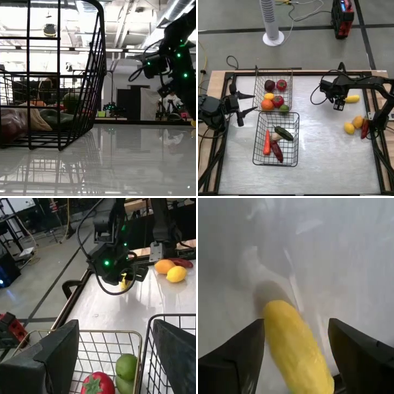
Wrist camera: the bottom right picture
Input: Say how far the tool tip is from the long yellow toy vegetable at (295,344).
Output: 0.015 m
